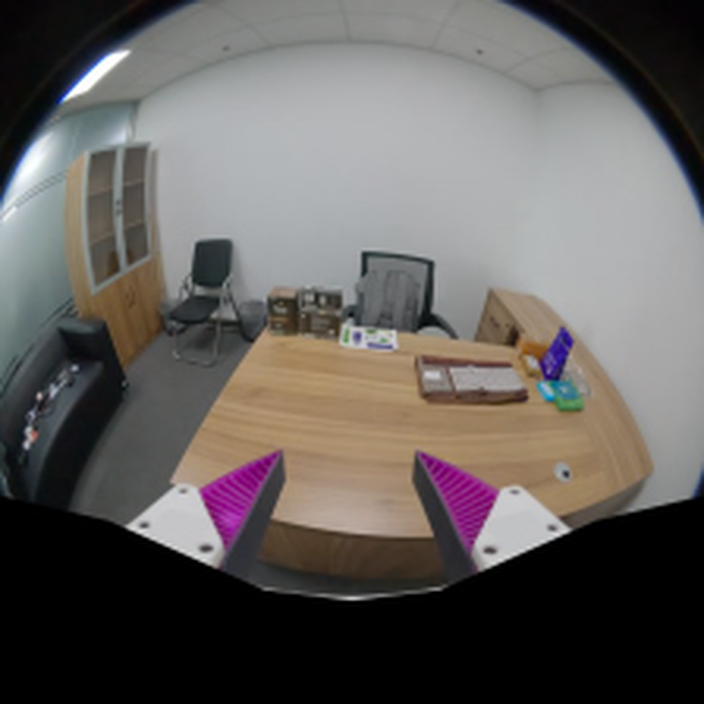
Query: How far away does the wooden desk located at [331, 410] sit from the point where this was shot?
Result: Approx. 0.67 meters.
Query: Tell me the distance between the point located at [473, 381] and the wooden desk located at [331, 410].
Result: Approx. 0.43 meters.
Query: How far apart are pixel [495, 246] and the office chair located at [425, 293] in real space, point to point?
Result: Approx. 0.89 meters.
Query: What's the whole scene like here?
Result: This is an office with plain white walls, grey flooring and a glass partition on the left. A curved wooden desk with a few items on it fills the middle, with a mesh-backed chair behind it. A black sofa, another dark chair and a tall cabinet with glass doors stand on the left side.
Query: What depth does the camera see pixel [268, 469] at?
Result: Approx. 0.13 meters.
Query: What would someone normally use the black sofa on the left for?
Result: Sitting or lounging
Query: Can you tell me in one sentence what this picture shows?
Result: It shows a small office seen through a round wide-angle lens, with a pair of gripper fingers reaching toward a wooden desk.
